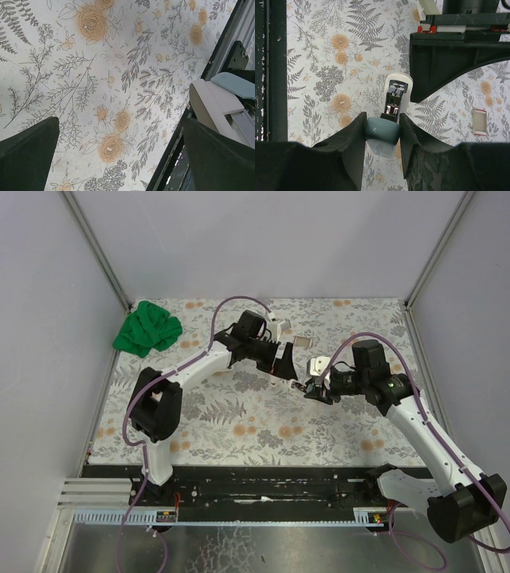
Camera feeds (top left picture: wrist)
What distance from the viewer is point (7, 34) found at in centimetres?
22.6

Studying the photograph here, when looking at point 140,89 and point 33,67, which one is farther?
point 140,89

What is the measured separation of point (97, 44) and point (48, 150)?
7.50 inches

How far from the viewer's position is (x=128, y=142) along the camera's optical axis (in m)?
0.34

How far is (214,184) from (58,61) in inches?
8.52

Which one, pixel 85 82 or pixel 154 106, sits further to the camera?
pixel 154 106

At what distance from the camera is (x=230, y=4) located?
486 mm

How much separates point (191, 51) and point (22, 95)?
30.3cm

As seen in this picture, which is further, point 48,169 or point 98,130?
point 98,130

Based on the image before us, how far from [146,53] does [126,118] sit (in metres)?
0.11

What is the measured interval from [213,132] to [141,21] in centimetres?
25.7

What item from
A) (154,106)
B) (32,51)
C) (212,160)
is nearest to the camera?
(212,160)

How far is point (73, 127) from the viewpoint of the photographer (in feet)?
0.93

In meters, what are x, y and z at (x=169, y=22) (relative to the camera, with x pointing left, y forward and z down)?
(-0.069, 0.372, -0.121)

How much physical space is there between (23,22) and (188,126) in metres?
0.20

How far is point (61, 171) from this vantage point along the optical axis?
0.912 ft

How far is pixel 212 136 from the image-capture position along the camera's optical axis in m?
0.11

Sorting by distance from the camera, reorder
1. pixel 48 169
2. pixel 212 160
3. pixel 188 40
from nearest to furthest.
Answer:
1. pixel 212 160
2. pixel 48 169
3. pixel 188 40

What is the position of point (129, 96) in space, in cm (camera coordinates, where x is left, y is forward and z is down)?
(-0.3, 33.5, 0.2)

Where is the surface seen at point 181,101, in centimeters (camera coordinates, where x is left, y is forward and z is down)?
(-9.8, 41.1, 1.0)

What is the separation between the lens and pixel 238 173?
0.08 metres

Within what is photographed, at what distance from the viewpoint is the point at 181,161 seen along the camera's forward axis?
428 millimetres

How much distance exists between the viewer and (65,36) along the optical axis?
0.866 feet
